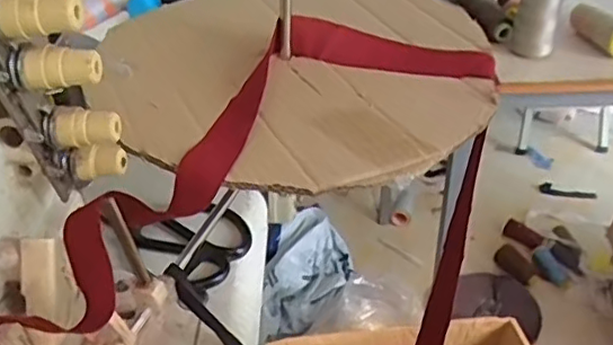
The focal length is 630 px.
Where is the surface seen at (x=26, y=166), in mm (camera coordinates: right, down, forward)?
(-165, -4, 369)

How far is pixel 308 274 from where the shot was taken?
4.319 feet

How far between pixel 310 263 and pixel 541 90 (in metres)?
0.683

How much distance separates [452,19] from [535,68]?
0.970 ft

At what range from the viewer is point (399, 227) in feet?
5.241

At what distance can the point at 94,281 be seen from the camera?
357mm

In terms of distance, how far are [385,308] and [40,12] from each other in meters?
1.107

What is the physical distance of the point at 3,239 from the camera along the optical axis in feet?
1.176

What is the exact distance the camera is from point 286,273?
1.306 m

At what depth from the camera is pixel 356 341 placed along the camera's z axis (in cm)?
97.1

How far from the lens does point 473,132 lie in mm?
461

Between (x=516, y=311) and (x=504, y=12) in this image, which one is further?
(x=516, y=311)

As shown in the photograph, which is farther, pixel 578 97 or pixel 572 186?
pixel 572 186

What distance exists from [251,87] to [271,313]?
86.1cm

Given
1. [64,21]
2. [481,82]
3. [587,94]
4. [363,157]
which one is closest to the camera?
[64,21]

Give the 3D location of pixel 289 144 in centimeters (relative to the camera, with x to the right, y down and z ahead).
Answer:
(-1.2, -1.9, 44.1)

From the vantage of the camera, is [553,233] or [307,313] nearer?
[307,313]

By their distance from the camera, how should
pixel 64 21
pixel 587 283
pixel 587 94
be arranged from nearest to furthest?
pixel 64 21 → pixel 587 94 → pixel 587 283

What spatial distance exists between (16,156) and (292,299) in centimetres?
97.6

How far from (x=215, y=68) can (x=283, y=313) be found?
2.735 feet

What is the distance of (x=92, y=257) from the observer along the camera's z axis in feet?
1.165

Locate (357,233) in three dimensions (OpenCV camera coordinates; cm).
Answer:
(12.5, 15.0, 155.5)

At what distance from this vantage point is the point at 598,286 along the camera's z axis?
143.3 cm
